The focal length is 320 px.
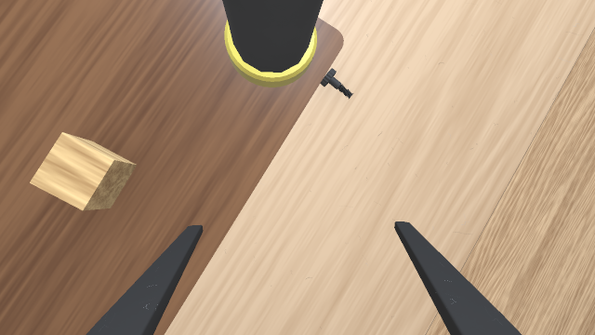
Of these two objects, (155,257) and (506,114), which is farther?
(506,114)

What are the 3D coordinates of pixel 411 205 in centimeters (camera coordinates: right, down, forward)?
(11.7, 3.9, 33.1)

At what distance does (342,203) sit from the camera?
32.4cm

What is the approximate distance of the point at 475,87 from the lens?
0.349m

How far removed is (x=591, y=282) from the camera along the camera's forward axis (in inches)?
42.58

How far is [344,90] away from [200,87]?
0.470 feet

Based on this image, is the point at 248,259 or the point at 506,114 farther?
the point at 506,114

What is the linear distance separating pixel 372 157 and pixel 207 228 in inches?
7.02

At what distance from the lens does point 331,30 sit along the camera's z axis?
33.8 cm

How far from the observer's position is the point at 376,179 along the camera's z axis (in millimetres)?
330

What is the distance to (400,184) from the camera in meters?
0.332

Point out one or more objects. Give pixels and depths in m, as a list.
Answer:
- bolt (335, 83): 0.320 m
- block (83, 173): 0.258 m

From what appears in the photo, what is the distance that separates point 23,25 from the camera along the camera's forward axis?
0.308 metres

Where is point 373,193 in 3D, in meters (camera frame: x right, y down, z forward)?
(0.077, 0.026, 0.328)

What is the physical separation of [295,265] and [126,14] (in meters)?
0.298

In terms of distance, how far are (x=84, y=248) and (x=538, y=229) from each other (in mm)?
1280

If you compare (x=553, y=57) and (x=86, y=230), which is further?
(x=553, y=57)

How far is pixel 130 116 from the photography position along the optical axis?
0.310 meters
